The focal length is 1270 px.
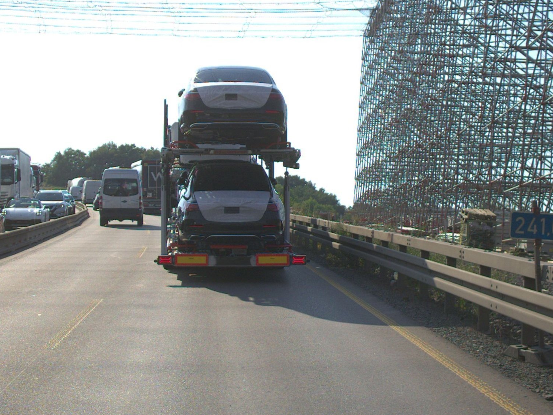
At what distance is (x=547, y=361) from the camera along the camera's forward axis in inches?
448

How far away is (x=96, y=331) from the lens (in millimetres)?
13969

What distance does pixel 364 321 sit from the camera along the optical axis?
1523 centimetres

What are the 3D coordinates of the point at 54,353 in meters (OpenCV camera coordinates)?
(-2.09, 1.37, 11.89)

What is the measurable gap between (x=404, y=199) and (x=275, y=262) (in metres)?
51.8

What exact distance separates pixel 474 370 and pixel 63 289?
9860mm

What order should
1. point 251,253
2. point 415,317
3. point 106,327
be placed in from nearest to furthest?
point 106,327 → point 415,317 → point 251,253

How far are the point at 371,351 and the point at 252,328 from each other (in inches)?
90.8

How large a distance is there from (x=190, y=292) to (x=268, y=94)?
368 cm

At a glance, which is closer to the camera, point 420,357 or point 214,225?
point 420,357

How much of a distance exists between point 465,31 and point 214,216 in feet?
110

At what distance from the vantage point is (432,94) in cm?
6260

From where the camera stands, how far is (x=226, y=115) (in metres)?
20.9

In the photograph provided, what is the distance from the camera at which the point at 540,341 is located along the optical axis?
40.7 feet

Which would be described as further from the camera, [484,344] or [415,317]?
[415,317]

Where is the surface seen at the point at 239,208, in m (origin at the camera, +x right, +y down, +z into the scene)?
(-0.61, 0.02, 20.86)

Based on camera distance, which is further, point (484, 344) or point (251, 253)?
point (251, 253)

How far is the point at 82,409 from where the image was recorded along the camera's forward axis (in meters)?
8.83

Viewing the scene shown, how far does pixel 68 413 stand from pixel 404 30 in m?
71.3

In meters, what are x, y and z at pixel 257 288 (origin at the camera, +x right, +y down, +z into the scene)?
(-0.31, 1.30, 20.43)

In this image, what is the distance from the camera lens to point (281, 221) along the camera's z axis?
69.0 ft

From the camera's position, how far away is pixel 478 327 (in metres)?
14.9

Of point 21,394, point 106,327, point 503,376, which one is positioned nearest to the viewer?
point 21,394
